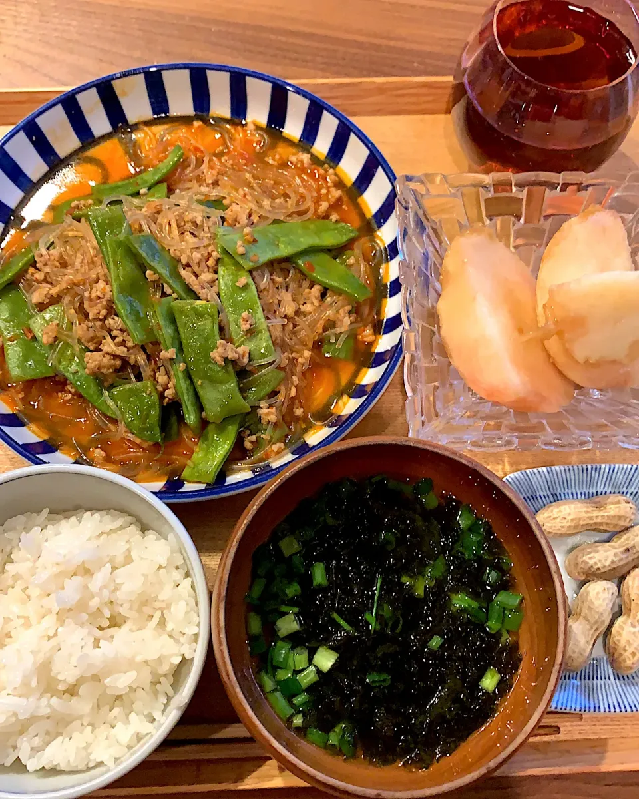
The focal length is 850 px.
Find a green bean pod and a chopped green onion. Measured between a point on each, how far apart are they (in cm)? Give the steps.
Green bean pod: at (283, 240), depth ≈ 34.8 cm
Chopped green onion: at (375, 602), depth ≈ 28.9 cm
Gap across the image ≈ 13.9 cm
Depth gap = 34.8 - 28.9 = 5.9 cm
Distance = √(gap across the image² + depth gap²) = √(13.9² + 5.9²) = 15.1 cm
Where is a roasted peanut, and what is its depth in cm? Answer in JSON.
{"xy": [588, 622], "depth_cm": 32.6}
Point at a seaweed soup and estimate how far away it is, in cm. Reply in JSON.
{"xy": [383, 622], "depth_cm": 28.7}
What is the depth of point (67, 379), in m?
0.341
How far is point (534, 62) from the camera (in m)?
0.343
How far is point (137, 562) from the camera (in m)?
0.291
